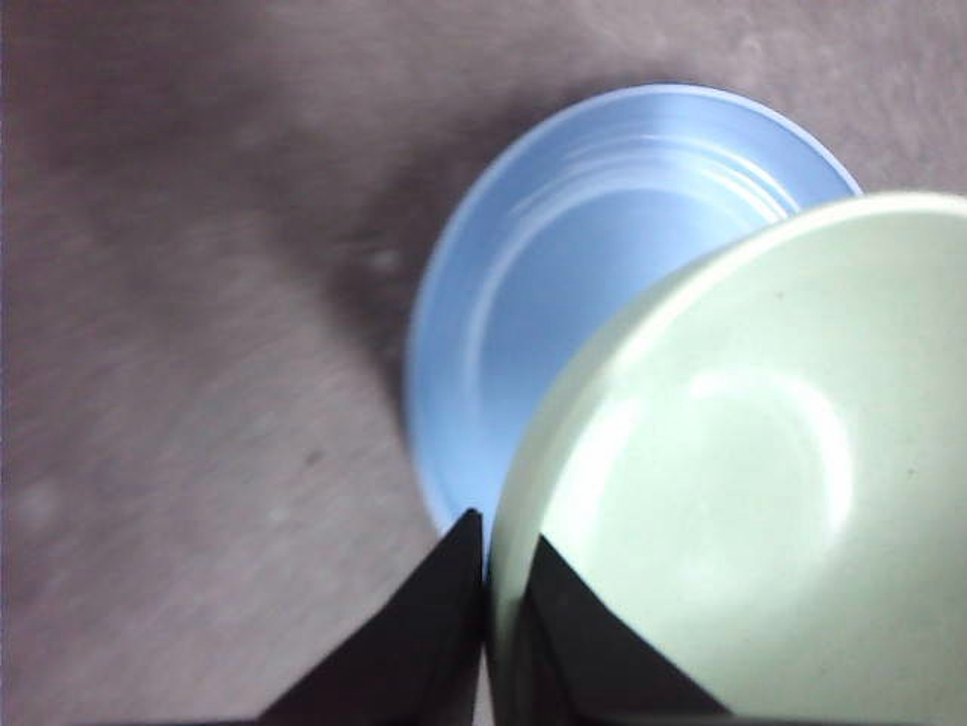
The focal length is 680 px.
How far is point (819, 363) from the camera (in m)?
0.156
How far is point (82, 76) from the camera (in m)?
0.211
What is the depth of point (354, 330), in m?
0.235
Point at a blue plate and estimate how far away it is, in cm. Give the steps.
Location: (605, 257)
Edge pixels: (409, 422), (758, 103)
Apparent span = √((758 - 409)² + (422 - 103)²) = 473 px
Real span ≈ 17.1 cm
Distance = focal length × real span / apparent span = 680 × 17.1 / 473 = 24.6 cm
